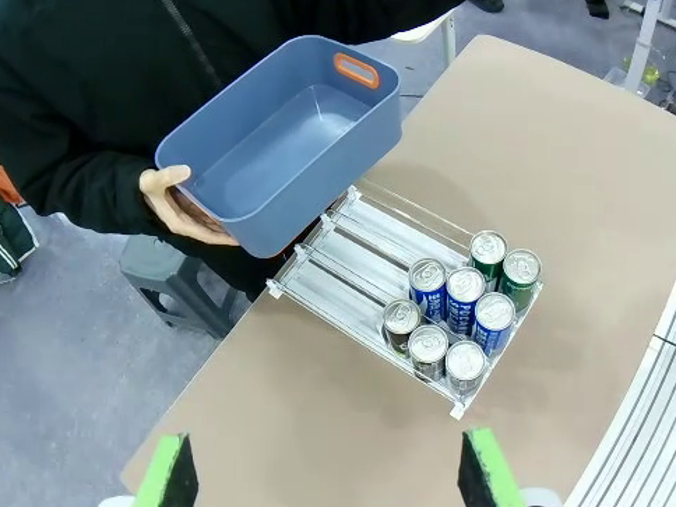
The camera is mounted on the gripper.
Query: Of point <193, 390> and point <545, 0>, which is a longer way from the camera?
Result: point <545, 0>
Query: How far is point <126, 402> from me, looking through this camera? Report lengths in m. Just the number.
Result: 1.76
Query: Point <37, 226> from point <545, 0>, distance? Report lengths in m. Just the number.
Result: 3.02
